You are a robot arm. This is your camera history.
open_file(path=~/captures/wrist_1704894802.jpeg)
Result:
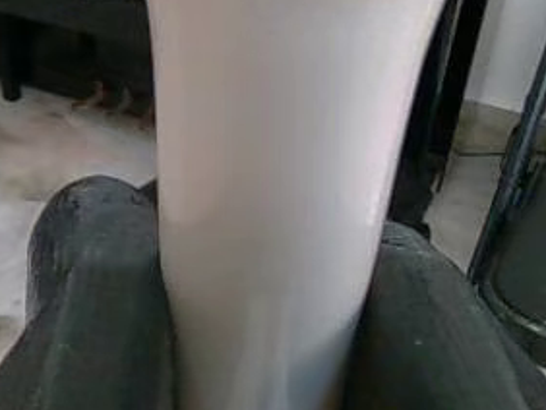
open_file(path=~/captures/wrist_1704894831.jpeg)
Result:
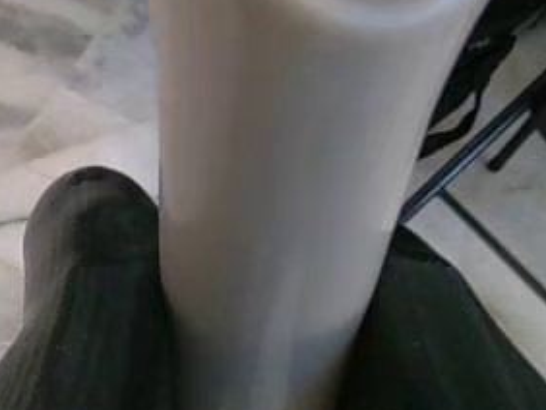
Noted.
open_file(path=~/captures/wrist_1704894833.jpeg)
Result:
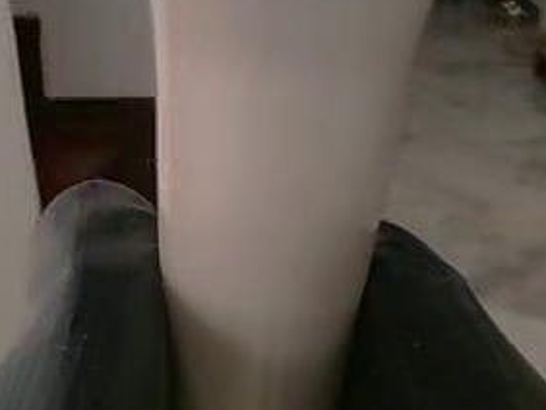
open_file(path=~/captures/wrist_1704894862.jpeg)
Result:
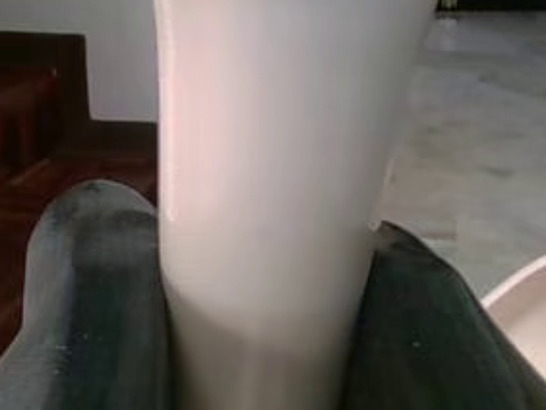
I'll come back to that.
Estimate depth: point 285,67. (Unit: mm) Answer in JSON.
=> {"answer_mm": 61}
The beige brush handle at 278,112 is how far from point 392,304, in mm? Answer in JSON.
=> {"answer_mm": 24}
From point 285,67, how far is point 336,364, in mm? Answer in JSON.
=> {"answer_mm": 33}
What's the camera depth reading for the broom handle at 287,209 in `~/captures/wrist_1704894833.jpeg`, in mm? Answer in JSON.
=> {"answer_mm": 65}
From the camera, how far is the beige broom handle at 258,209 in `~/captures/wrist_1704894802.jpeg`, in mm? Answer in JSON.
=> {"answer_mm": 65}
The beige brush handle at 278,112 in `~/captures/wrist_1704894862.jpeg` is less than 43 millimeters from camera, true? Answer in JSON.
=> {"answer": false}
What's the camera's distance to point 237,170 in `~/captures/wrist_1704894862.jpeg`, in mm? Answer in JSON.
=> {"answer_mm": 65}
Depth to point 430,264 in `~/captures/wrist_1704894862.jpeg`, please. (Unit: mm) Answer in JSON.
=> {"answer_mm": 85}
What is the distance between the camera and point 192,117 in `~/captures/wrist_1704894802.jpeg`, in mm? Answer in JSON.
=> {"answer_mm": 63}
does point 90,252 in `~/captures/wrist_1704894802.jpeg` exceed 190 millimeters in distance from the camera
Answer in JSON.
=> {"answer": false}
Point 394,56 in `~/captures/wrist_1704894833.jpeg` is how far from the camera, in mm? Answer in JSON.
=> {"answer_mm": 63}
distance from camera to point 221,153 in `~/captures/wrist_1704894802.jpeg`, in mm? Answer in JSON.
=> {"answer_mm": 63}
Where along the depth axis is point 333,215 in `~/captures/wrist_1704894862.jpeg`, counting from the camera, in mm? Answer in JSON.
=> {"answer_mm": 68}
